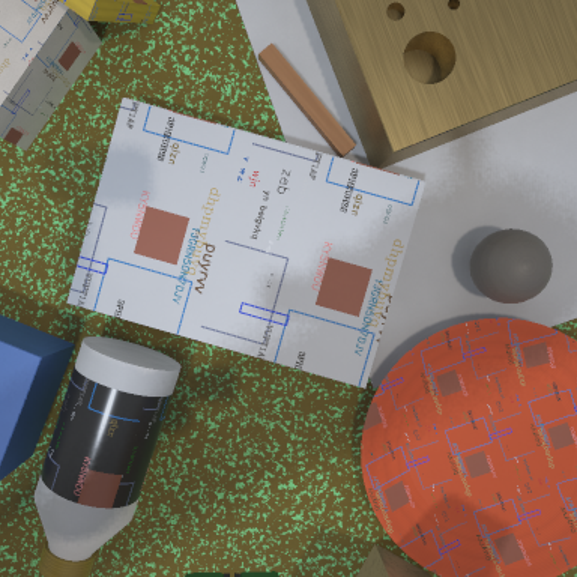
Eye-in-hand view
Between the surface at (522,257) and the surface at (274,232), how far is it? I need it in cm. 13.4 cm.
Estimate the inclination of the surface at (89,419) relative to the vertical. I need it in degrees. 77 deg.
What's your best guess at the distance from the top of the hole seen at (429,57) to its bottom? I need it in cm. 2.3 cm.
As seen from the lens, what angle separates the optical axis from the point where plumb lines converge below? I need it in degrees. 3 deg.
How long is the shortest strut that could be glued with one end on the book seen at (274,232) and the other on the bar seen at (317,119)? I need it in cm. 0.5 cm.
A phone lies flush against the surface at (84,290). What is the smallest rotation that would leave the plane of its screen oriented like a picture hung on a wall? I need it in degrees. 90 deg.
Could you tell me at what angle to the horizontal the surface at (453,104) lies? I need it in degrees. 0 deg.
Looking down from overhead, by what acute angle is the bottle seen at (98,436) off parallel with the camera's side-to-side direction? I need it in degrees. 72 deg.
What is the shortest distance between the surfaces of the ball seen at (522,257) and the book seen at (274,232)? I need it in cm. 3.9 cm.
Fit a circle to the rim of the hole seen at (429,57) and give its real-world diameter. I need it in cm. 2.7 cm.
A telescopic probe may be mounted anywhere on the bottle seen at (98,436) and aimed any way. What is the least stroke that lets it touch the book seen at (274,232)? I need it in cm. 1.6 cm.
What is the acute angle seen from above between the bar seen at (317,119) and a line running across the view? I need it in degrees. 51 deg.
